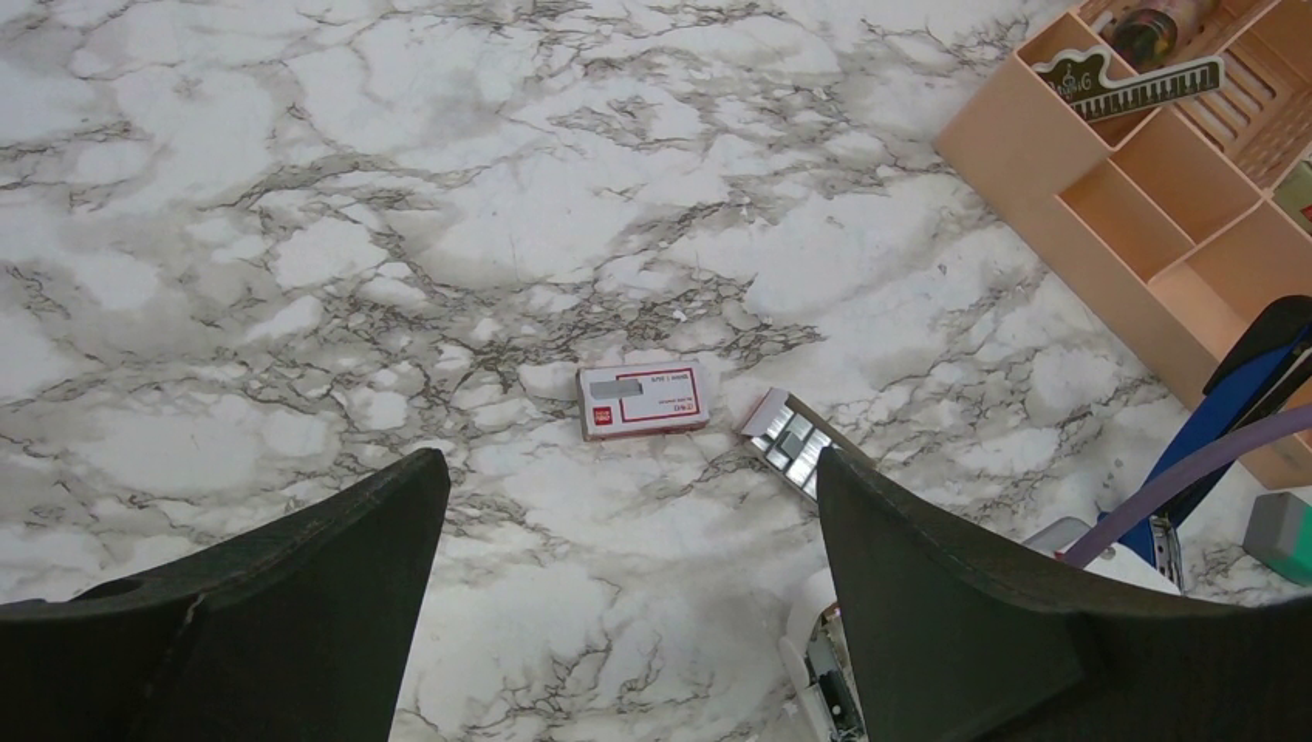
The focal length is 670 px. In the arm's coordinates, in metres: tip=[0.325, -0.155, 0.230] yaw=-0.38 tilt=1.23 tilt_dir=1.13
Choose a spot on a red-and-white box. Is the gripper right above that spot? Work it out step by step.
Red-and-white box: at (639, 401)
Where the gripper would land: (567, 554)
Error right in the image ~ 0.034 m
Error up in the image ~ 0.079 m
Image right, in the arm's axes = (cos(yaw), sin(yaw)) = (cos(-0.38), sin(-0.38)) = (0.929, -0.371)
Image up, in the arm's axes = (-sin(yaw), cos(yaw)) = (0.371, 0.929)
Move = error right * image right + error up * image up = 0.034 * (0.929, -0.371) + 0.079 * (0.371, 0.929) = (0.061, 0.061) m
New position = tip + move = (0.325, -0.155) + (0.061, 0.061) = (0.386, -0.094) m
Distance to move = sqrt(0.061**2 + 0.061**2) = 0.086 m
Lined up (within 0.02 m)? 0.086 >= 0.02, so no
